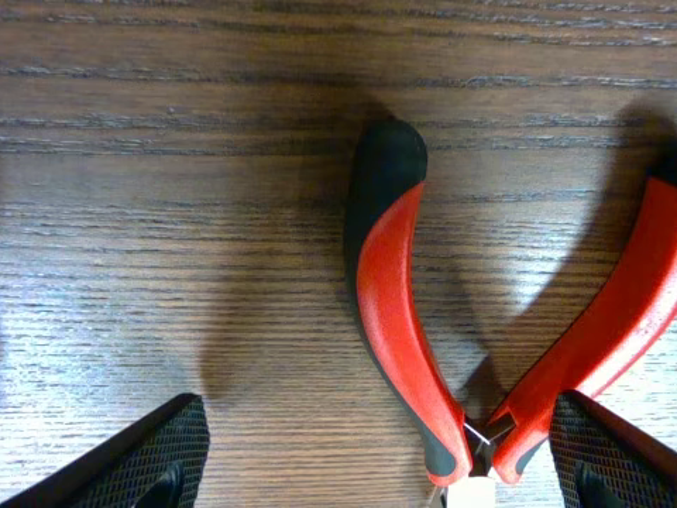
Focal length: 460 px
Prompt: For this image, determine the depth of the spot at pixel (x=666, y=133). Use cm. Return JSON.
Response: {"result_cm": 8.0}

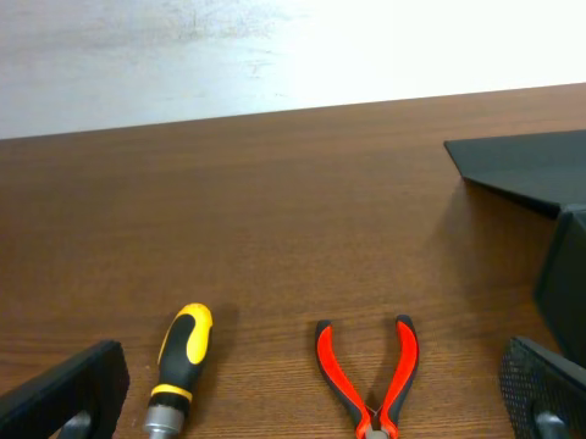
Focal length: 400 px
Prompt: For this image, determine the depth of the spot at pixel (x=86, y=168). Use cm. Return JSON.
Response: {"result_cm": 53.2}

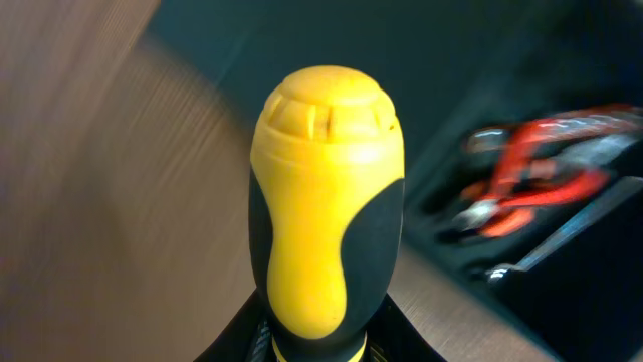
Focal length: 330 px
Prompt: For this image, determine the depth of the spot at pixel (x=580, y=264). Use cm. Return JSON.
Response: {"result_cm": 27.5}

